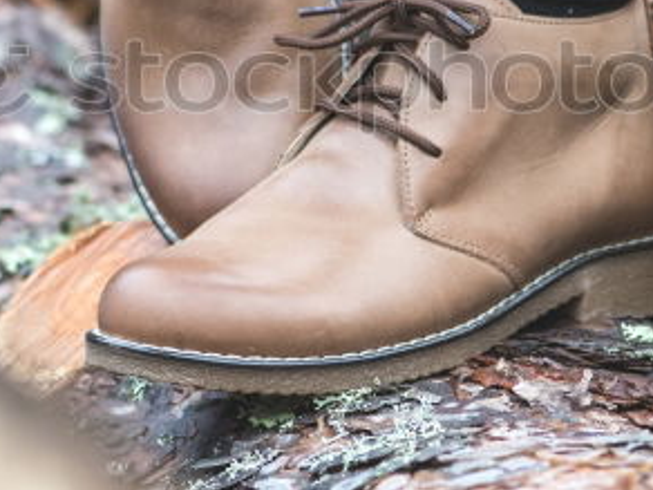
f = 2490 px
<question>How far should the jaws open to grab the laced bow knot near (387, 54)? I need it in inches.</question>
<answer>3.1 inches</answer>
<question>So how far away from us is the laced bow knot near (387, 54) in this picture? I need it in inches.</question>
<answer>40.8 inches</answer>
